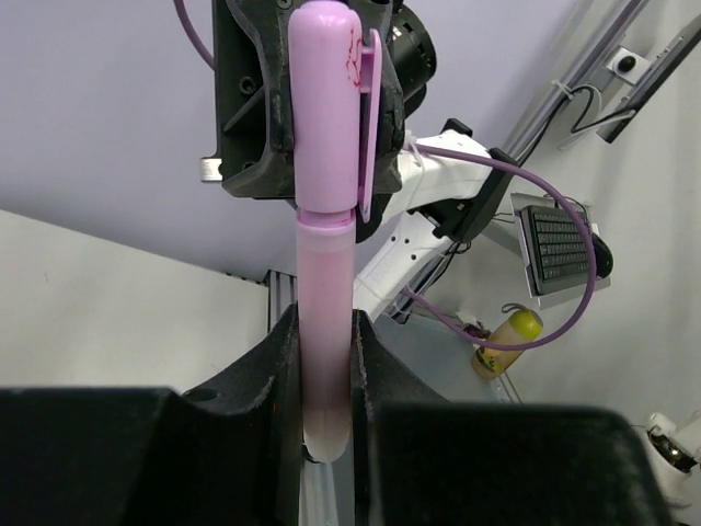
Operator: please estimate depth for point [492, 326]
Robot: 116.2 cm.
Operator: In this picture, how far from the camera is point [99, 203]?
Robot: I'd estimate 72.5 cm.
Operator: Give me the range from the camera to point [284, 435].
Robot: Point [284, 435] sits about 8.4 cm away.
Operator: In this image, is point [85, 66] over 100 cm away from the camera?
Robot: Nope
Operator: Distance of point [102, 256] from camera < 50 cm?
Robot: Nope
